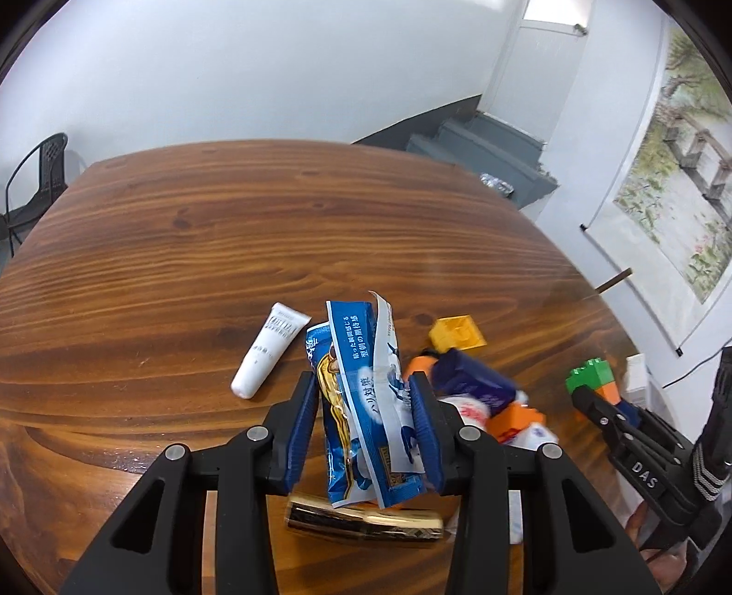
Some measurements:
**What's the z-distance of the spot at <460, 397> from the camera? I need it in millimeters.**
155 millimeters.

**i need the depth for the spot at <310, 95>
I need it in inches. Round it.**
52 inches.

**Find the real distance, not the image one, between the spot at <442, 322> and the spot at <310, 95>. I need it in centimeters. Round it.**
168 centimeters.

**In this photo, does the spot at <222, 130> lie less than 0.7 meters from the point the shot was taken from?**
No.

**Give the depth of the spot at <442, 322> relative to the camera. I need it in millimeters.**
214 millimeters.

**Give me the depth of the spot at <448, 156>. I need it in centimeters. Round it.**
150 centimeters.

